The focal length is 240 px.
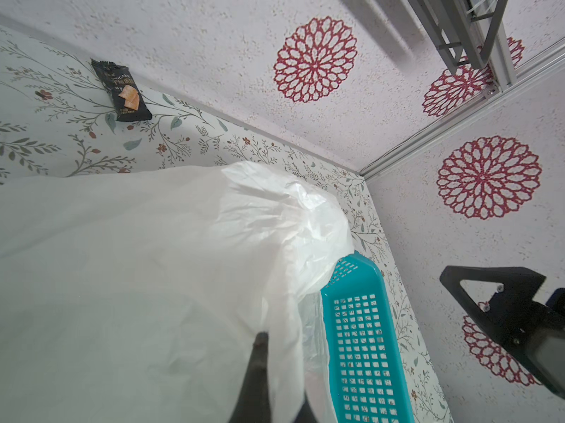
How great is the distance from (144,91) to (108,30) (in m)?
0.088

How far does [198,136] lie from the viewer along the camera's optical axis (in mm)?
424

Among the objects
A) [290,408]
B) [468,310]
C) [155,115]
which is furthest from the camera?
[155,115]

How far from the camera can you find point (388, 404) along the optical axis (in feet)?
1.137

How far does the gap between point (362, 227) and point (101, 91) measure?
25.48 inches

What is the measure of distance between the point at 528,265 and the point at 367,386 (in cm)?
52.2

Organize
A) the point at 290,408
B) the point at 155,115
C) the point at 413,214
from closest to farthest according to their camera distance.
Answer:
the point at 290,408
the point at 155,115
the point at 413,214

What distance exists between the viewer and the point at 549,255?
0.564 metres

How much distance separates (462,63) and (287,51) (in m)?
0.324

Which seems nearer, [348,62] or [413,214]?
[348,62]

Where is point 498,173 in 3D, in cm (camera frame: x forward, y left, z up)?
(64.3, -57.0, 9.5)

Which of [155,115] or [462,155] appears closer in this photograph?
[155,115]

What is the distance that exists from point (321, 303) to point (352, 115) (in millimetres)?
466

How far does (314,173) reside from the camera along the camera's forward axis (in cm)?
64.0

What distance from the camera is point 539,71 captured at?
592 mm

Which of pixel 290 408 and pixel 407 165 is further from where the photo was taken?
pixel 407 165

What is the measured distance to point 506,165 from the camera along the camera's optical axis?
24.92 inches

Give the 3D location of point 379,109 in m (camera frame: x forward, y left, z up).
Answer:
(0.649, -0.260, 0.260)

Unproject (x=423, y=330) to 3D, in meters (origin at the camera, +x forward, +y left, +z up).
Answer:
(0.718, -0.418, -0.333)

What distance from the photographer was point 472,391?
0.627 meters

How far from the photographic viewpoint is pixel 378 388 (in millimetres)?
364

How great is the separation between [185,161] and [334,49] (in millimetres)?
359

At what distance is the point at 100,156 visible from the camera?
30.1 centimetres
